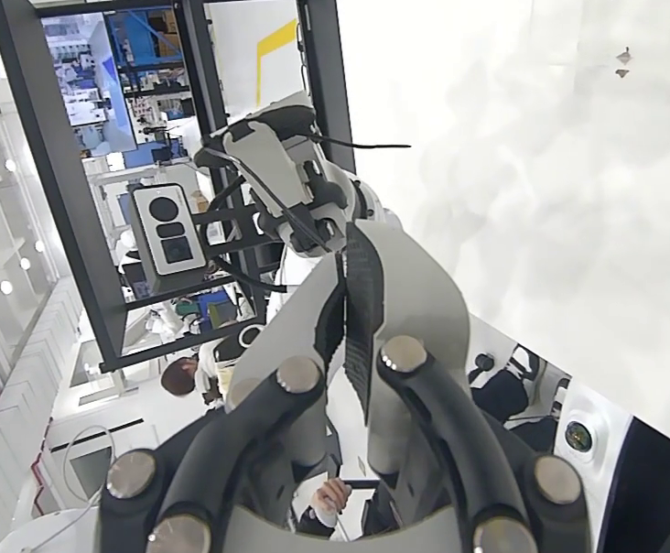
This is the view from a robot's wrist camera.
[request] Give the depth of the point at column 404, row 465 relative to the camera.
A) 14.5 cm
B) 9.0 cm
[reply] B
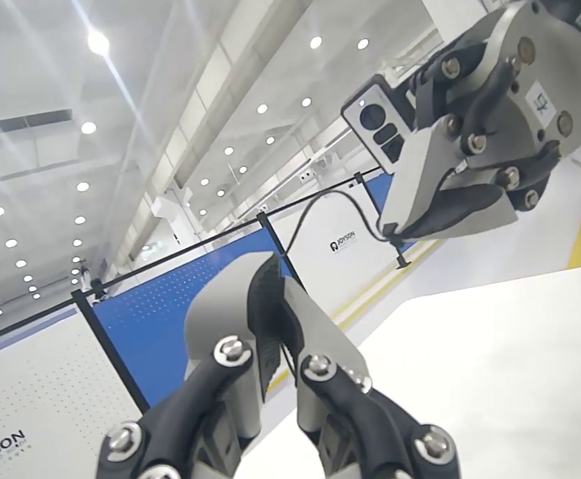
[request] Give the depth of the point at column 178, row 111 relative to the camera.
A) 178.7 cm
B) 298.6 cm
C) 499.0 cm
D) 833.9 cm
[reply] C
